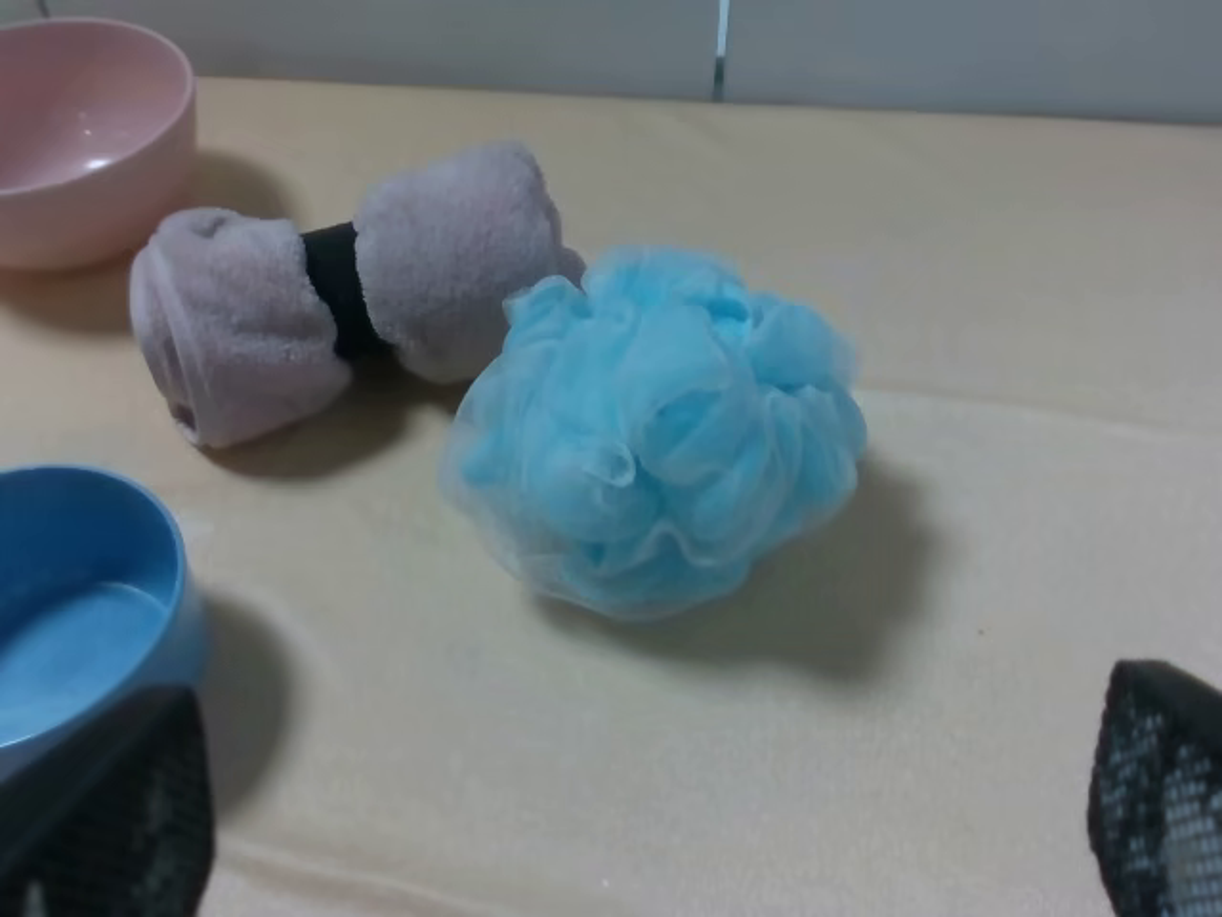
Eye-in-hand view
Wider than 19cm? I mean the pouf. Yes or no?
no

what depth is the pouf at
35.7cm

